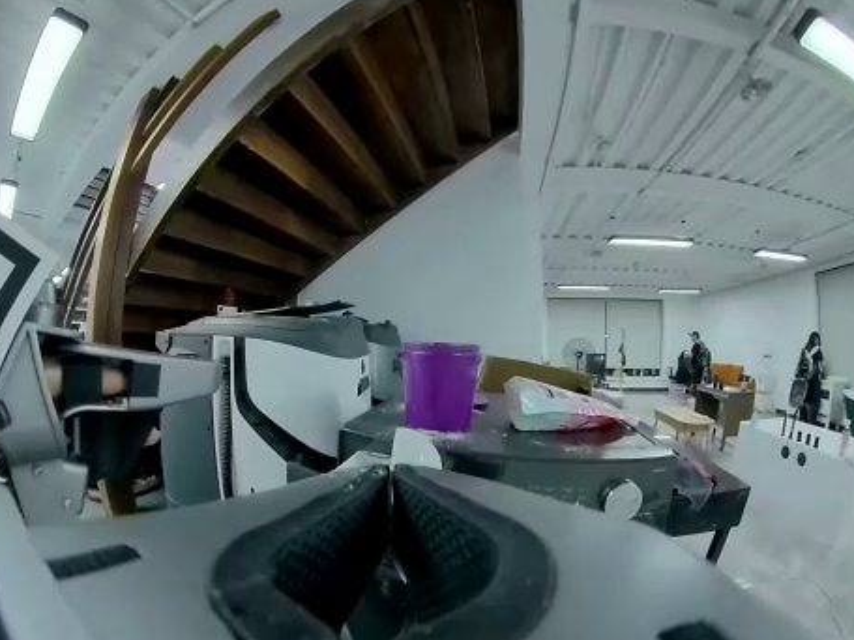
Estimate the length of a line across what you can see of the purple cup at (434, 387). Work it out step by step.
Actual size ~ 13.8 cm
Edges: (405, 387), (476, 387)
Apparent size = 476 - 405 = 71 px
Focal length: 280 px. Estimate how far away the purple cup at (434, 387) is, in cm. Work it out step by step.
Distance = focal length * actual size / apparent size = 280 * 13.8 / 71 = 54.4 cm
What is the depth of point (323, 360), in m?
0.75
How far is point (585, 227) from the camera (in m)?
3.17
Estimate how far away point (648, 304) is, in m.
4.26
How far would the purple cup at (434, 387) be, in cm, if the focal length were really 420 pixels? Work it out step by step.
Distance = focal length * actual size / apparent size = 420 * 13.8 / 71 = 81.6 cm
